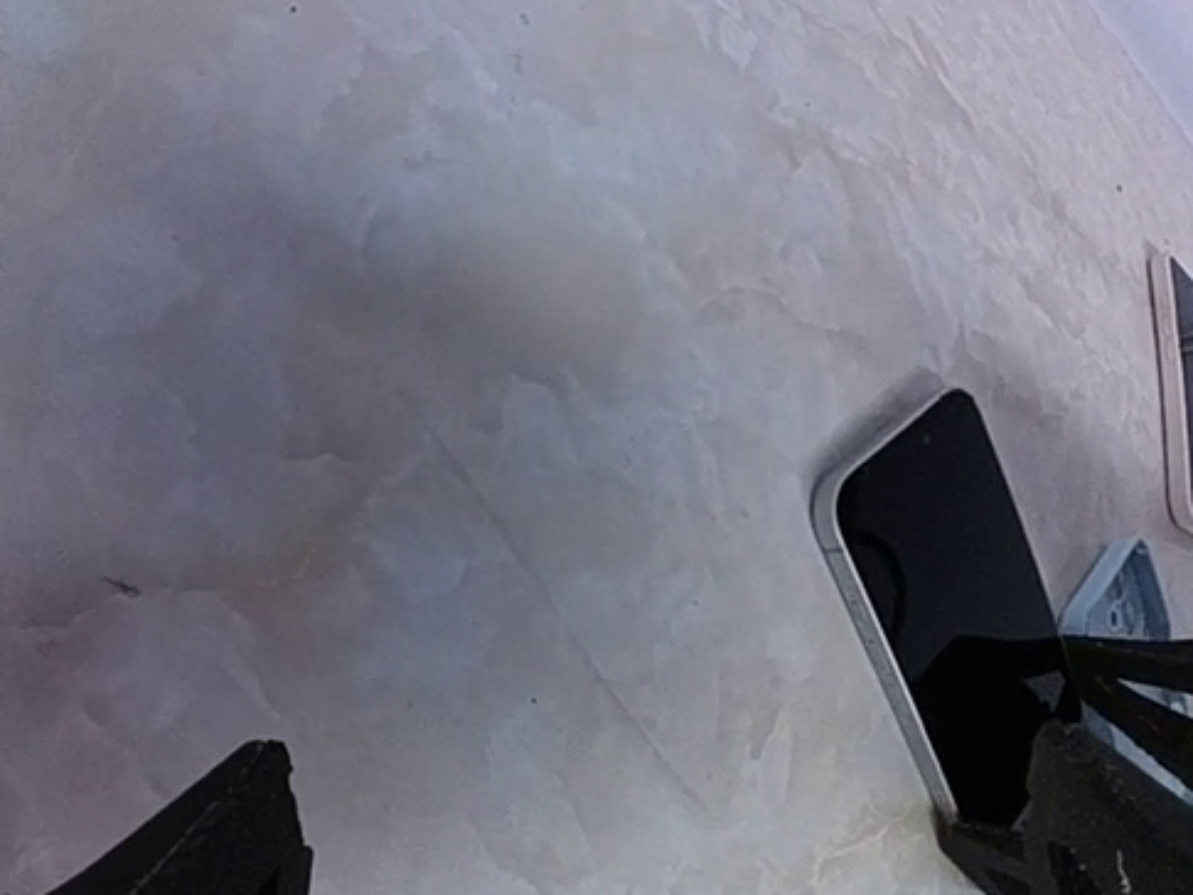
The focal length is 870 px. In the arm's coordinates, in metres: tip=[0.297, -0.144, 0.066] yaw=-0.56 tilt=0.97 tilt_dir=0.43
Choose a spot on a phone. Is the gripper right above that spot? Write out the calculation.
Phone: pixel (1181, 313)
Where the gripper would land: (448, 739)
Error right in the image ≈ 0.387 m
Error up in the image ≈ 0.161 m
Image right, in the arm's axes = (cos(yaw), sin(yaw)) = (cos(-0.56), sin(-0.56)) = (0.847, -0.531)
Image up, in the arm's axes = (-sin(yaw), cos(yaw)) = (0.531, 0.847)
Move = error right × image right + error up × image up = 0.387 × (0.847, -0.531) + 0.161 × (0.531, 0.847) = (0.413, -0.069) m
Target = tip + move = (0.297, -0.144) + (0.413, -0.069) = (0.710, -0.213) m
Length of the move = √(0.413² + (-0.069)²) = 0.419 m
Lined up (within 0.02 m)? 0.419 ≥ 0.02, so no
